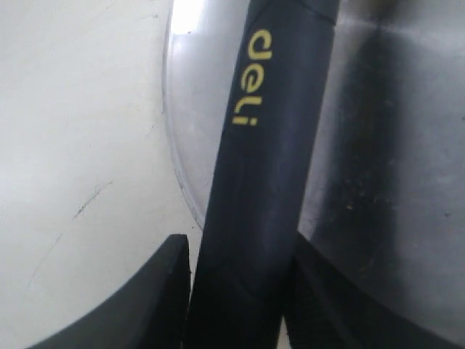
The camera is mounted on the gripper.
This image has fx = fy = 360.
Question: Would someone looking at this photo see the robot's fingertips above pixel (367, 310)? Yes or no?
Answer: Yes.

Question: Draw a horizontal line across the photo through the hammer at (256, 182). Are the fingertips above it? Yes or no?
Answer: No.

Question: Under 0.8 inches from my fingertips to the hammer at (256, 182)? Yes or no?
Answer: No.

